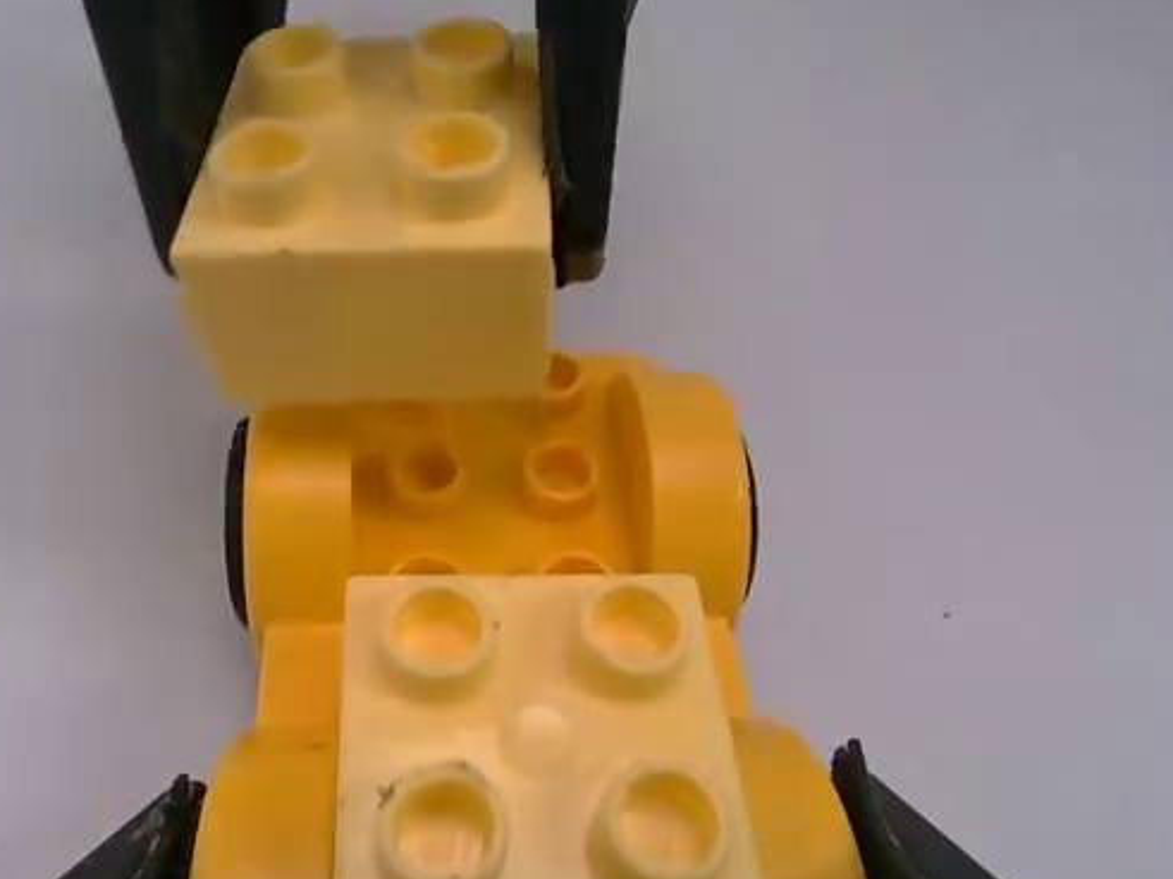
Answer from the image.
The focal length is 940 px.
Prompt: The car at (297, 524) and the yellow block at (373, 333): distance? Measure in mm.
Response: Approx. 22 mm.

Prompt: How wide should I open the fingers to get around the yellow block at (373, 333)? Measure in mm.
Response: Approx. 32 mm.

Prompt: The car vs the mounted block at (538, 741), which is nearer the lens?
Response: The mounted block.

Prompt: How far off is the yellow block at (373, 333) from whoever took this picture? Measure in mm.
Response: Approx. 86 mm.

